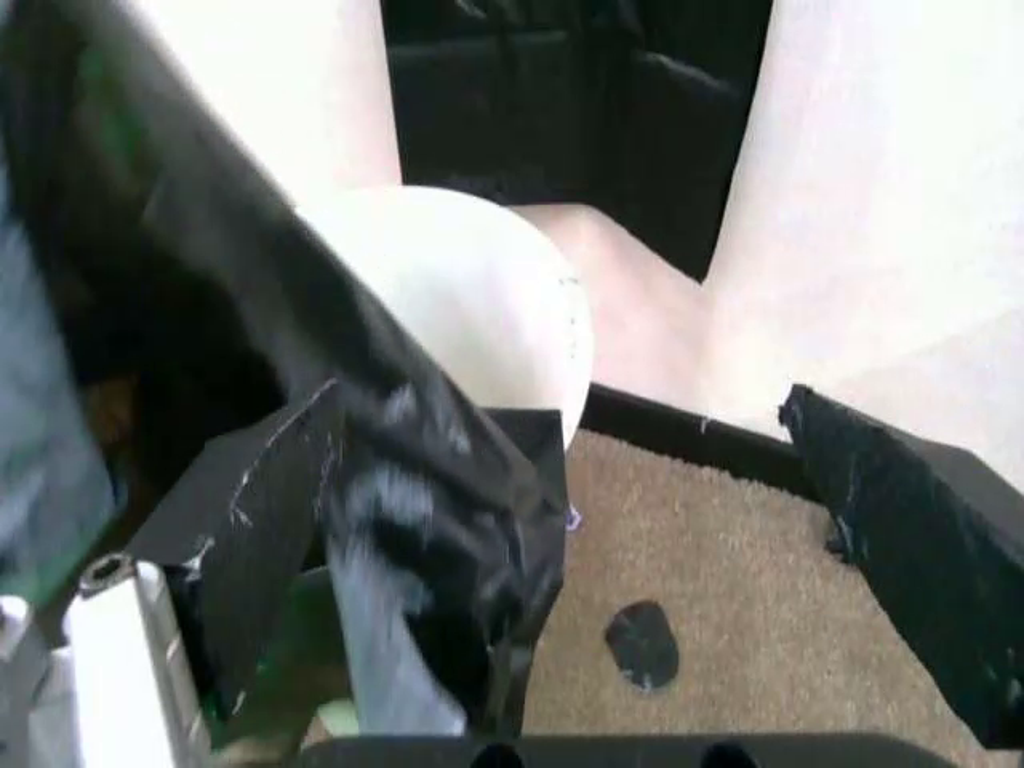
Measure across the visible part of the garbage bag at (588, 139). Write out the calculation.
Actual size ≈ 27.9 cm
Opposite edges: (399, 139), (741, 139)
Size in pixels = 741 - 399 = 342 px
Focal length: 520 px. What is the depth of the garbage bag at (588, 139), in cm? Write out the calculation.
Depth = focal length · actual size / size in pixels = 520 · 27.9 / 342 = 42.4 cm
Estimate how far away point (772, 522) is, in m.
0.559
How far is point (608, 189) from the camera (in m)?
0.465
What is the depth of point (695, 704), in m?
0.457
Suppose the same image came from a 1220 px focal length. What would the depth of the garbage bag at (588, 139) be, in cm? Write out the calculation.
Depth = focal length · actual size / size in pixels = 1220 · 27.9 / 342 = 99.5 cm
